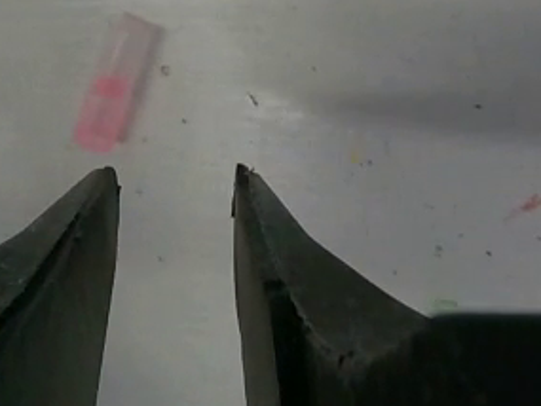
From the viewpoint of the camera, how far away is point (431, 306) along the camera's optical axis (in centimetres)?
22.3

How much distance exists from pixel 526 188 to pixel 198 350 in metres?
0.112

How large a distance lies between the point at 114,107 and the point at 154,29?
1.07 inches

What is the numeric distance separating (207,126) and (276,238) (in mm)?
107

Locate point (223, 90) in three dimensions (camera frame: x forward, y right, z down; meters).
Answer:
(0.204, -0.013, -0.031)

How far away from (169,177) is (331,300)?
0.455ft

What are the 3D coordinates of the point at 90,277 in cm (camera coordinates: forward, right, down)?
(12.3, -3.0, 1.2)

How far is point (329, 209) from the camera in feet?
0.705

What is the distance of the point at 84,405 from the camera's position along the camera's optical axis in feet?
0.402

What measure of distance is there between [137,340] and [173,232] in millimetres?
44

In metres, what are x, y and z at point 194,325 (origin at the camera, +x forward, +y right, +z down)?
(0.242, -0.024, 0.038)

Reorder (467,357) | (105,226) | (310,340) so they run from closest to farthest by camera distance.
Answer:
(467,357) < (310,340) < (105,226)

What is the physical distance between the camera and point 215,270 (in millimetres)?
231

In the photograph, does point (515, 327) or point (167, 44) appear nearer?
point (515, 327)

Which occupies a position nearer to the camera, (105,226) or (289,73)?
(105,226)

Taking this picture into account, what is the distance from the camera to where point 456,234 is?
211mm

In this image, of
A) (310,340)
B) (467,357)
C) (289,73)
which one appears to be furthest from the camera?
(289,73)

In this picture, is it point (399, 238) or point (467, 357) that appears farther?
point (399, 238)

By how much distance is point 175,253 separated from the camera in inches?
9.09

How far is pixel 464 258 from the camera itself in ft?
0.703

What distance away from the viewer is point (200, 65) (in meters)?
0.202

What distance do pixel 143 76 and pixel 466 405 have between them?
0.183m

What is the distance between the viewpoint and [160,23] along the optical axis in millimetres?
199
